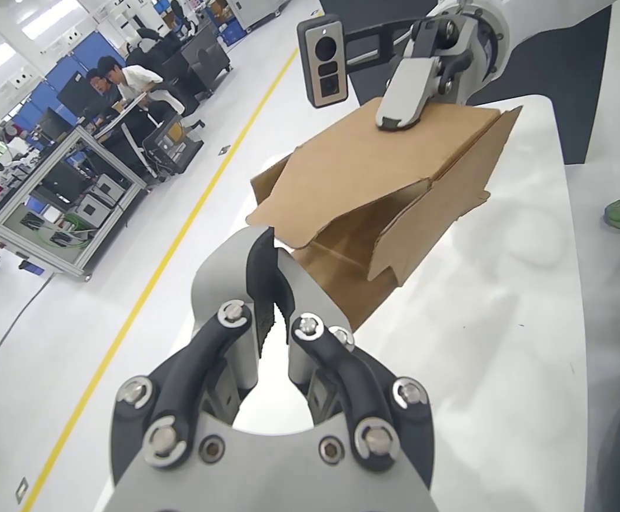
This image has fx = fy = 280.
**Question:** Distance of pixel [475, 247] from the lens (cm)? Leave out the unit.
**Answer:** 38.6

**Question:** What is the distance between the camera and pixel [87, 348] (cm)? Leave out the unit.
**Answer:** 179.1

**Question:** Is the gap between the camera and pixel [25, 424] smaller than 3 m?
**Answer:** Yes.

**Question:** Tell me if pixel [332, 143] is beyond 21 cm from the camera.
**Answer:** No.

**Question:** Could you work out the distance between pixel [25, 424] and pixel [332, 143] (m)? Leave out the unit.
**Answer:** 2.804

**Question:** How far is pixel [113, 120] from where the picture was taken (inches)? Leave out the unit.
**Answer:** 90.6

